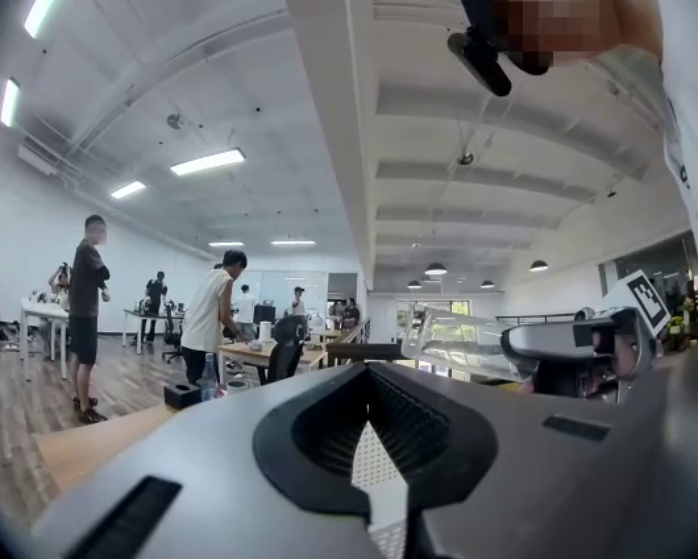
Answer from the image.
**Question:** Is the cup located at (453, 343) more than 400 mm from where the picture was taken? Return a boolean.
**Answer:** False

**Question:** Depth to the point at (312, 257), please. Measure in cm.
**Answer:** 565.9 cm.

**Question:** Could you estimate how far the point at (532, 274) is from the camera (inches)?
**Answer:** 181.2 in.

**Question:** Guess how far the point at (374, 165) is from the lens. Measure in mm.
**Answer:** 3080 mm.

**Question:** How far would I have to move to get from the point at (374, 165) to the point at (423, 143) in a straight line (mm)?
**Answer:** 895 mm.

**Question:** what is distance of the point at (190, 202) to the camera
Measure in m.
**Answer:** 4.044 m.

